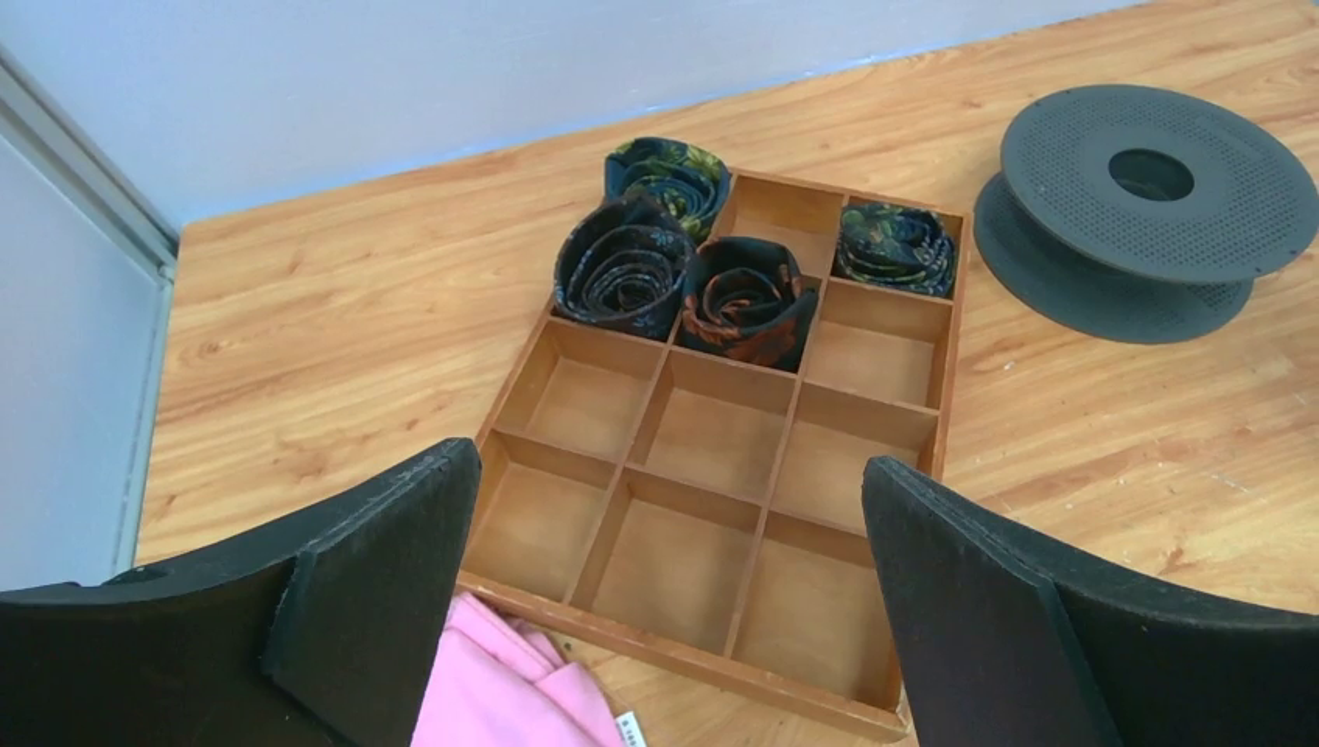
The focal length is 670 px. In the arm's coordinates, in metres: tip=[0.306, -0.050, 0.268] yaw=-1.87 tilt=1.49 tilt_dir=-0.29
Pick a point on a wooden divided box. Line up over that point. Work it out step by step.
Wooden divided box: at (666, 540)
Spot straight below the gripper: (705, 685)
Offset right in the picture ≈ -0.022 m
Offset up in the picture ≈ 0.083 m
Picture right, in the arm's axes = (cos(yaw), sin(yaw)) = (cos(-1.87), sin(-1.87)) = (-0.295, -0.956)
Picture up, in the arm's axes = (-sin(yaw), cos(yaw)) = (0.956, -0.295)
Move = offset right * picture right + offset up * picture up = -0.022 * (-0.295, -0.956) + 0.083 * (0.956, -0.295) = (0.086, -0.003) m
Goal = tip + move = (0.306, -0.050) + (0.086, -0.003) = (0.392, -0.053) m
Length of the move = sqrt(0.086^2 + (-0.003)^2) = 0.086 m
Lined up already (within 0.02 m)? 0.086 >= 0.02, so no
